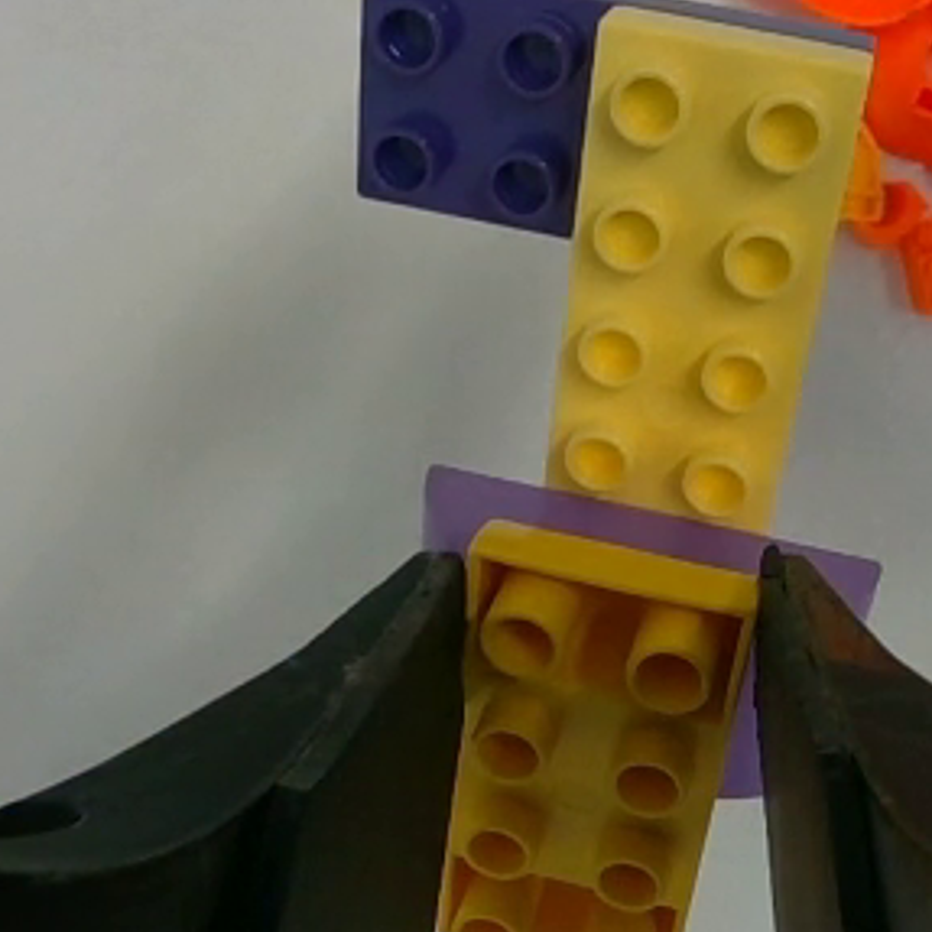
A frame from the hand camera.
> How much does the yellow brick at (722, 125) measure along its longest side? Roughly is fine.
59 mm
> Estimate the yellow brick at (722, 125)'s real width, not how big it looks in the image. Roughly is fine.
29 mm
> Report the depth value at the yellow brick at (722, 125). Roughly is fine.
142 mm
